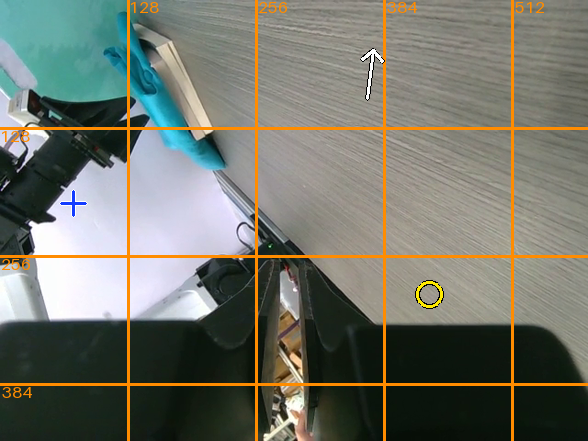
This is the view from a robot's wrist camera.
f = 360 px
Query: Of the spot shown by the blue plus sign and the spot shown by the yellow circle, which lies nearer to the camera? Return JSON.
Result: {"result": "spot shown by the yellow circle"}
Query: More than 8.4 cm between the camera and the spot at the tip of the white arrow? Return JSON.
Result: {"result": true}
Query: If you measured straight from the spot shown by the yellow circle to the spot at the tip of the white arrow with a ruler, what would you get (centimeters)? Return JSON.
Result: {"result_cm": 17.3}
